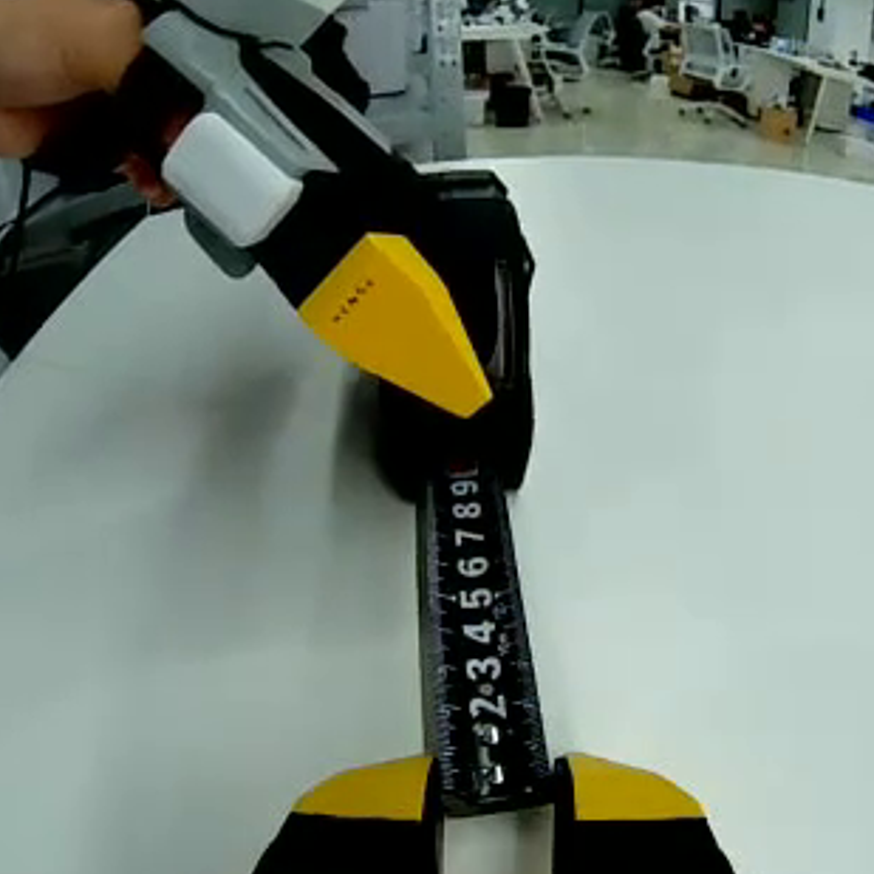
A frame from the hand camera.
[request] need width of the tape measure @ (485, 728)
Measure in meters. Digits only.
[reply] 0.023
